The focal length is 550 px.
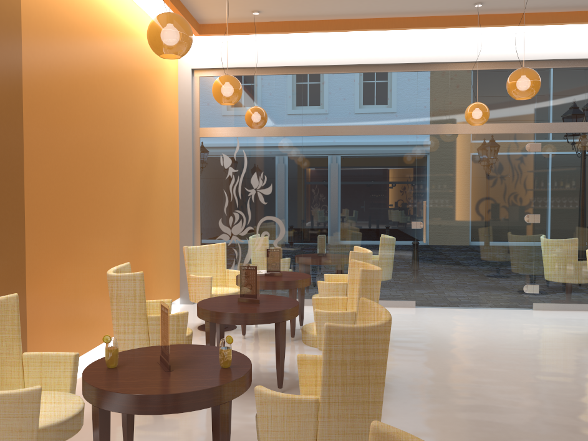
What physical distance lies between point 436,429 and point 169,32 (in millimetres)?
3160

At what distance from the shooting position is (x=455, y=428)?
12.4 feet

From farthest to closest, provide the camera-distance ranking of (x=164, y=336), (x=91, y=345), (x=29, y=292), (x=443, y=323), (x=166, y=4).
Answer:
(x=443, y=323) → (x=166, y=4) → (x=91, y=345) → (x=29, y=292) → (x=164, y=336)

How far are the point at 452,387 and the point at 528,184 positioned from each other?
423 centimetres

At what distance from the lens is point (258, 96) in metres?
8.15

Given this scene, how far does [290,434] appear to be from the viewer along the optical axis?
2.49 m

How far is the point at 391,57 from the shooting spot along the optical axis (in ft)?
25.8

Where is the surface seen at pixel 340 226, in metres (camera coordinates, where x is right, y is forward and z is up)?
(0.68, 8.10, -0.08)

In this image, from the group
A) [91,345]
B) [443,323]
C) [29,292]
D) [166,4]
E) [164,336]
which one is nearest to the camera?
[164,336]

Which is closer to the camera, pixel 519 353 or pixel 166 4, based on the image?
pixel 519 353

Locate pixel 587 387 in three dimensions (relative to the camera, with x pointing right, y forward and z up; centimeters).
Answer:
(243, 463, -139)

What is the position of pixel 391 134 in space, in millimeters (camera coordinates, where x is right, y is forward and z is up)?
(1400, 7987, 1239)

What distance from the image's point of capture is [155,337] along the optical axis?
4233 millimetres

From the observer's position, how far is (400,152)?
7.99 m

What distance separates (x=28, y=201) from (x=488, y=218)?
6.05 metres

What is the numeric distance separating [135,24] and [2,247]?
11.7 ft

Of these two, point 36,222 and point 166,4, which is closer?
point 36,222

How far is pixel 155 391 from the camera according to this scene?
2525mm

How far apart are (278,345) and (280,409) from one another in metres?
1.93

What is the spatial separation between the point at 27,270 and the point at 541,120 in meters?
6.81

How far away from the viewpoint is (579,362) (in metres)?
5.34

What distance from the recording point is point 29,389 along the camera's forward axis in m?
2.56

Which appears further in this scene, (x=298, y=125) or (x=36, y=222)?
(x=298, y=125)
